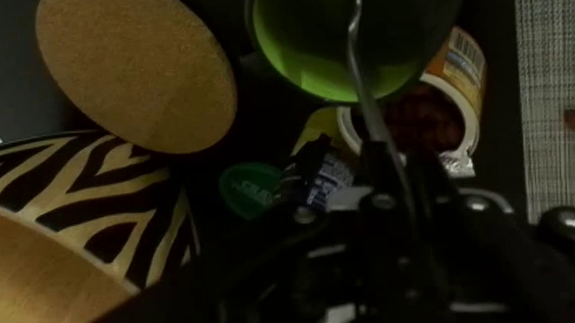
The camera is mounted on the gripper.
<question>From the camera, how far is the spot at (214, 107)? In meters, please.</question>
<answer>I'd estimate 0.483 m.</answer>
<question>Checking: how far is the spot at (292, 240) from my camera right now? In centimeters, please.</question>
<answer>Close to 11.4 cm.</answer>
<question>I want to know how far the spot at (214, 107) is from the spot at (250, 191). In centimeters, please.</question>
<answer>Close to 10.5 cm.</answer>
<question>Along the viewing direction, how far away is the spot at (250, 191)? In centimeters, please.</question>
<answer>55.1 cm.</answer>
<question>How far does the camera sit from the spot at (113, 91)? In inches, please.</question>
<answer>The spot at (113, 91) sits about 20.2 in away.</answer>
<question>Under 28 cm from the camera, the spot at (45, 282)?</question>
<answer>no</answer>
